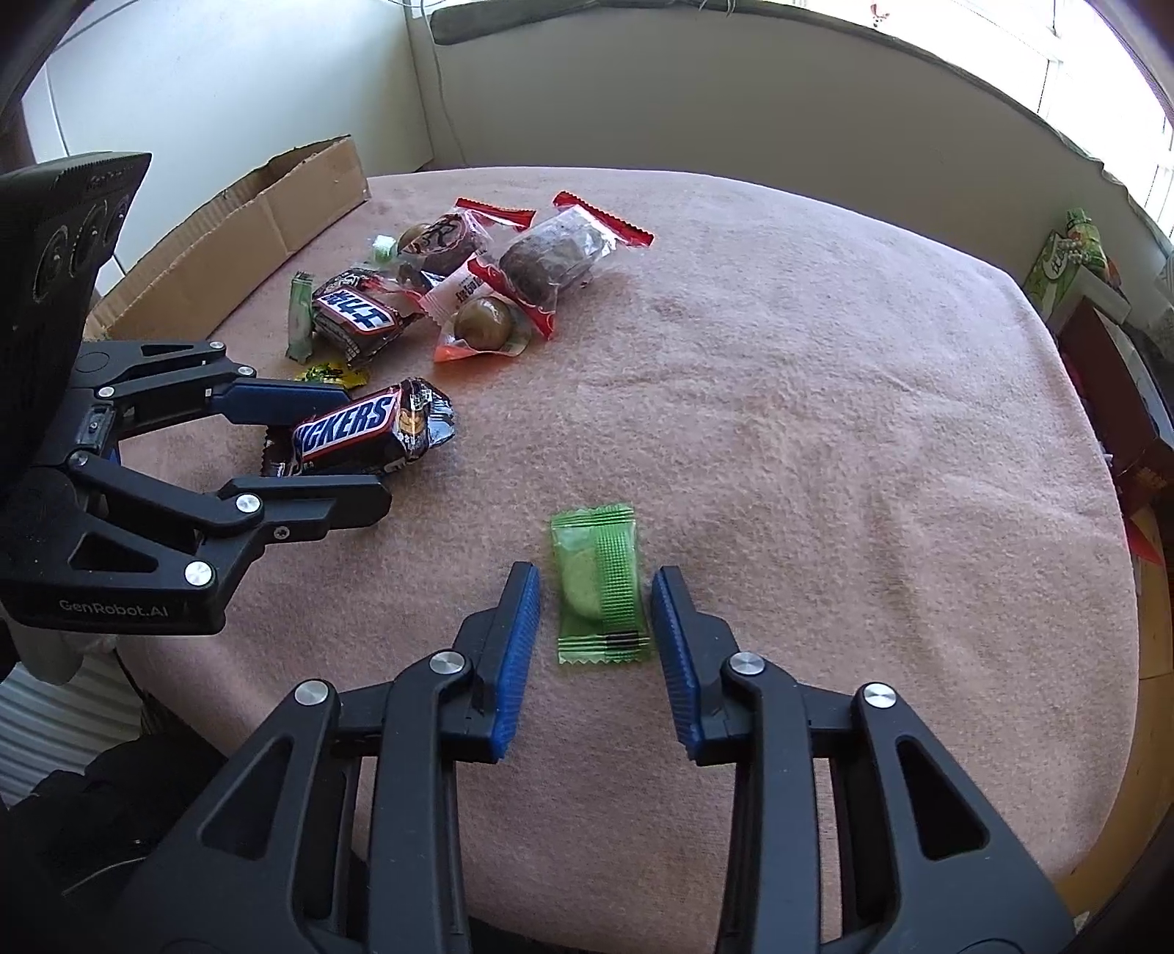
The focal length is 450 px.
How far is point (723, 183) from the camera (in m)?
0.274
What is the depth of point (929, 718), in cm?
9.1
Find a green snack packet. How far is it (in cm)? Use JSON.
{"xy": [601, 621], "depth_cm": 11.5}
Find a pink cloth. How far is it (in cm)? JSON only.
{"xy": [833, 415], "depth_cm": 15.4}
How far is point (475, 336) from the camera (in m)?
0.180
